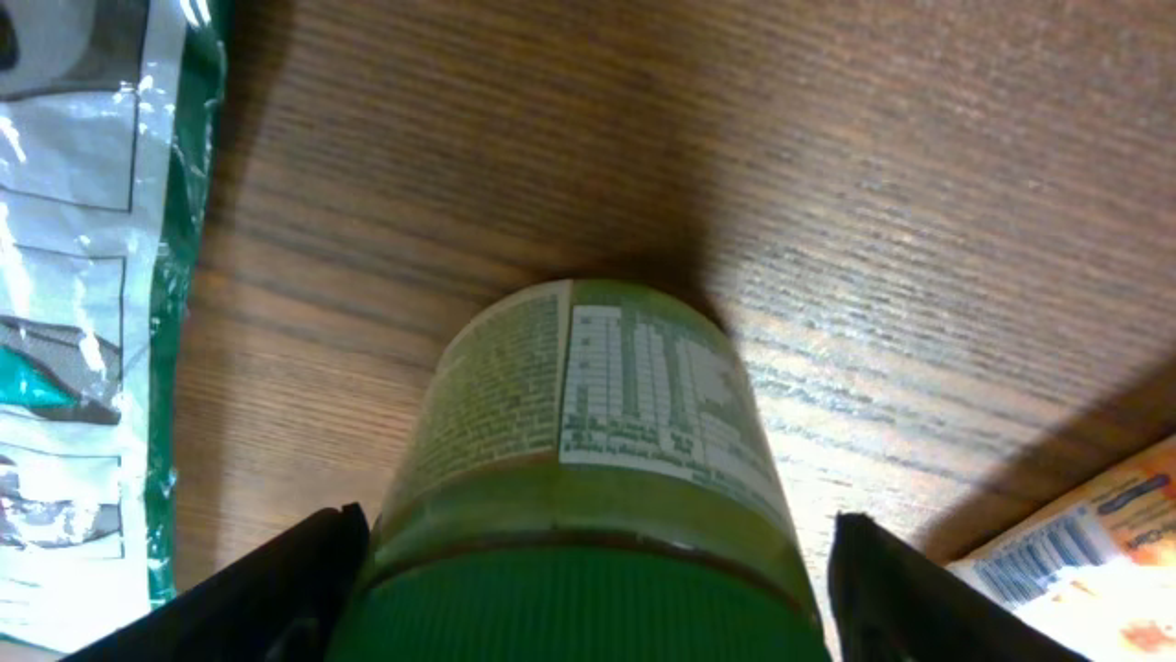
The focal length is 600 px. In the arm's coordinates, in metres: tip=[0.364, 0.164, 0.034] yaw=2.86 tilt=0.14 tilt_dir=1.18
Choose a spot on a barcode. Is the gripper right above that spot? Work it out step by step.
Barcode: pixel (1018, 572)
Going straight down, the gripper lands at: (586, 385)
Error right in the picture ≈ 0.102 m
Error up in the picture ≈ -0.042 m
Picture right, in the arm's axes = (cos(yaw), sin(yaw)) = (cos(2.86), sin(2.86)) = (-0.961, 0.278)
Picture up, in the arm's axes = (-sin(yaw), cos(yaw)) = (-0.278, -0.961)
Move = error right * picture right + error up * picture up = 0.102 * (-0.961, 0.278) + (-0.042) * (-0.278, -0.961) = (-0.086, 0.069) m
Goal = tip + move = (0.364, 0.164) + (-0.086, 0.069) = (0.278, 0.233) m
Distance to move = sqrt((-0.086)^2 + 0.069^2) = 0.110 m
Lined up (within 0.02 m)? 0.110 >= 0.02, so no
